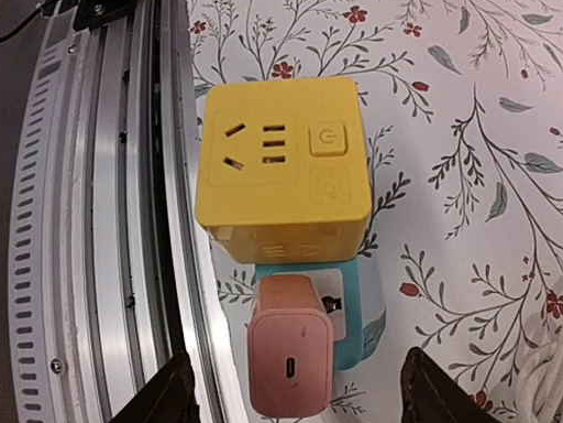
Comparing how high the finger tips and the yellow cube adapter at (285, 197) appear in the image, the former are lower.
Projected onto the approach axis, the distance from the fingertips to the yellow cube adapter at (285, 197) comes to 4.6 centimeters.
